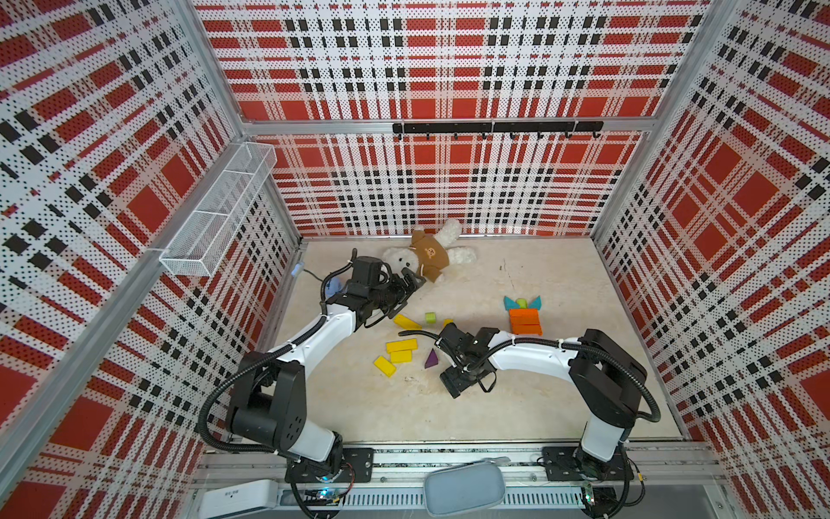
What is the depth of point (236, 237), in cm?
91.6
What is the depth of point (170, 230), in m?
0.660
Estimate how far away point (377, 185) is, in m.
1.109
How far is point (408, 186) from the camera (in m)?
1.111
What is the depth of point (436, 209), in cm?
120.1
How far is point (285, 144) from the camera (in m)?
0.972
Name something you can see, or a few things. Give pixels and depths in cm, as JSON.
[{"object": "teal triangle block", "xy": [509, 304], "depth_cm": 102.5}, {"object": "yellow small block", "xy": [385, 366], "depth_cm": 90.6}, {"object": "white wire mesh basket", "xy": [198, 250], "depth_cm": 69.3}, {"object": "yellow short block", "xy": [397, 357], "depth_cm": 91.5}, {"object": "yellow long block", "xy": [406, 345], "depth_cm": 95.0}]
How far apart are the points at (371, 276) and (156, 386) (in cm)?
48.0
